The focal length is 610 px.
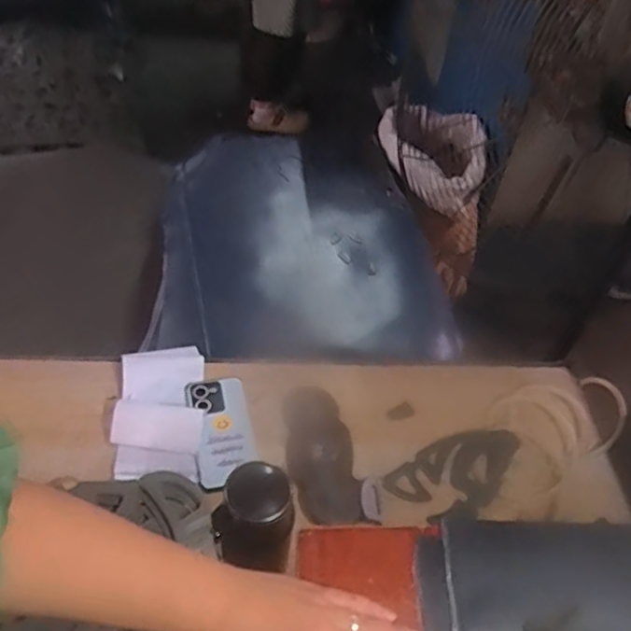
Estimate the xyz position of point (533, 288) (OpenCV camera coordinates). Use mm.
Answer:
(611, -75, 1723)

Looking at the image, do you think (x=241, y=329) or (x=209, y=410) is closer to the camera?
(x=209, y=410)

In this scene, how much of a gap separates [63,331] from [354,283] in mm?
831

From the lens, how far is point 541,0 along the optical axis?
1.477 meters

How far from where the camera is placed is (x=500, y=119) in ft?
5.589

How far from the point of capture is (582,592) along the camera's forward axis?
47.4cm

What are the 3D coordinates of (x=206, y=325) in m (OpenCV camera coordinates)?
(-0.220, 0.020, 1.242)

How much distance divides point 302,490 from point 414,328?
2.164 feet

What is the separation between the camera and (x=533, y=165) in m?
1.625

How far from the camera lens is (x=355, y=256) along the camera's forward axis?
145.1cm

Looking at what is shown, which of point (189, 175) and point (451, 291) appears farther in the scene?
point (451, 291)

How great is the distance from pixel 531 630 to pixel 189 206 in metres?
1.264

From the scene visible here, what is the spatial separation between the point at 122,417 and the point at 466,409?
486 millimetres

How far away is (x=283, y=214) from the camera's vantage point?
1517mm

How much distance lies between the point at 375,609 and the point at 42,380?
0.611 meters

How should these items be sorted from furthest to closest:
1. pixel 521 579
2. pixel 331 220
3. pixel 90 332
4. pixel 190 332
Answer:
pixel 90 332, pixel 331 220, pixel 190 332, pixel 521 579

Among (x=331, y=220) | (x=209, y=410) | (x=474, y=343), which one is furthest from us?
(x=474, y=343)

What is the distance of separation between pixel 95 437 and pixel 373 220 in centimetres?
97.6

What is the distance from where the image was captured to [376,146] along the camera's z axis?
5.722ft

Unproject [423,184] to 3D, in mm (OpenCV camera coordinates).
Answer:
(285, -347, 1627)

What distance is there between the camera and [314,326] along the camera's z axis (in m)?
1.276

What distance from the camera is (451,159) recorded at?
6.264 ft
